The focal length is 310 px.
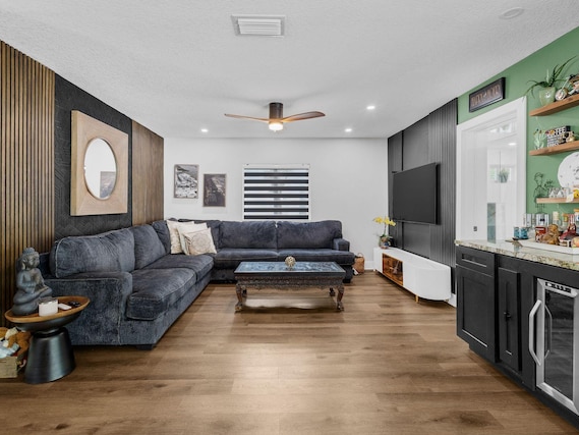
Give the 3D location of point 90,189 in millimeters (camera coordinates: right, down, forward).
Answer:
(-2248, -309, 3418)

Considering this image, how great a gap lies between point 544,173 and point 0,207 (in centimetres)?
431

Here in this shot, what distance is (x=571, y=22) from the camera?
2.23 metres

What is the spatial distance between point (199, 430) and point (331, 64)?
292cm

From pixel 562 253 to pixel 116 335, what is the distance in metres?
3.34

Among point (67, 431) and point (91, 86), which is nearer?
point (67, 431)

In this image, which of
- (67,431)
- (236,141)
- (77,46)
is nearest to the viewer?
(67,431)

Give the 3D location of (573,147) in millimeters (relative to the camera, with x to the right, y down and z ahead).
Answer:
(1973, -489, 2192)

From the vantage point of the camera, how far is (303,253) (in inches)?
195

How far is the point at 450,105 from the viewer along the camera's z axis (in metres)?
3.88

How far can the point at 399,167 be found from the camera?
5416mm

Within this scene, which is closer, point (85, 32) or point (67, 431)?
point (67, 431)

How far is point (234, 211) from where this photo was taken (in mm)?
5829

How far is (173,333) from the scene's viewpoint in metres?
2.96

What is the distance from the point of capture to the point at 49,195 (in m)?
2.87

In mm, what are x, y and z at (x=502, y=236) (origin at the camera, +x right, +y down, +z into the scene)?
(3055, 278, 4508)

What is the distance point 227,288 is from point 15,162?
288 cm

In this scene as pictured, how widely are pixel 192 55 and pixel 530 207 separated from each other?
124 inches

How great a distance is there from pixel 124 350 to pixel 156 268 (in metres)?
1.25

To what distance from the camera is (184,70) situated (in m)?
2.89

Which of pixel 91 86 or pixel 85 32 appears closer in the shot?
pixel 85 32

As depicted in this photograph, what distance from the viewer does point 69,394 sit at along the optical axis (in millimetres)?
1995

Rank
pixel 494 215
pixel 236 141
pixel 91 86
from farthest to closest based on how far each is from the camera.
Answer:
pixel 236 141, pixel 494 215, pixel 91 86
